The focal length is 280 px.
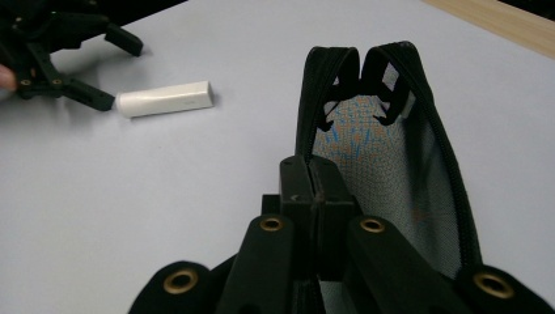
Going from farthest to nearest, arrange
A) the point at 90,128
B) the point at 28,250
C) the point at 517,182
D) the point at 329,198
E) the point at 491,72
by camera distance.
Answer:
1. the point at 90,128
2. the point at 491,72
3. the point at 28,250
4. the point at 517,182
5. the point at 329,198

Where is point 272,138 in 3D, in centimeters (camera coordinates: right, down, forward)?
(-0.3, -1.7, 24.8)

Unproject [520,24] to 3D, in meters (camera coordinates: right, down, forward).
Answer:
(0.254, -0.139, 0.294)

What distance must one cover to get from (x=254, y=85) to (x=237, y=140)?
2.80 inches

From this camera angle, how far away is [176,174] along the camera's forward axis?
24.0 cm

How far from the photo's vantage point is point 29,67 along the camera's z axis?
0.854 feet

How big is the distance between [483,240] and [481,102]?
0.409 feet

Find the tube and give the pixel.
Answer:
[165,100]

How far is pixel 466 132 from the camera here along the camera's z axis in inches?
8.87

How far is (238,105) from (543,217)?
0.808 ft

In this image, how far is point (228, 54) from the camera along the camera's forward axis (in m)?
0.327

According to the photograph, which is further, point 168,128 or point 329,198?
point 168,128

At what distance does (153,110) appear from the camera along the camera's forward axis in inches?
10.80

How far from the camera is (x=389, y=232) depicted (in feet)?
0.226

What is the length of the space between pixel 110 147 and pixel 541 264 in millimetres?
338

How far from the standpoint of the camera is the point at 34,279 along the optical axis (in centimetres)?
20.4

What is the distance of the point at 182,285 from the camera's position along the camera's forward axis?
0.056 m

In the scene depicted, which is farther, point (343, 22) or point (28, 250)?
point (343, 22)
